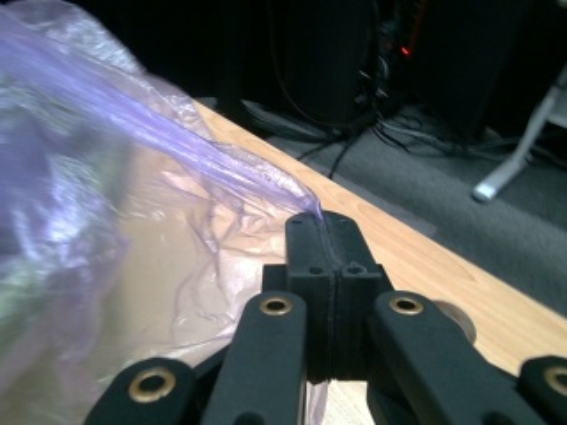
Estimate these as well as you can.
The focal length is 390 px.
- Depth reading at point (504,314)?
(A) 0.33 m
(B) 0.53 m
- (A)
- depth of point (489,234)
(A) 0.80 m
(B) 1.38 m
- (B)
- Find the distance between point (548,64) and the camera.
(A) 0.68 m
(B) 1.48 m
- (B)
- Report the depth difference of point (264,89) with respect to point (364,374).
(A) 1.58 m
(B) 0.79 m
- (A)
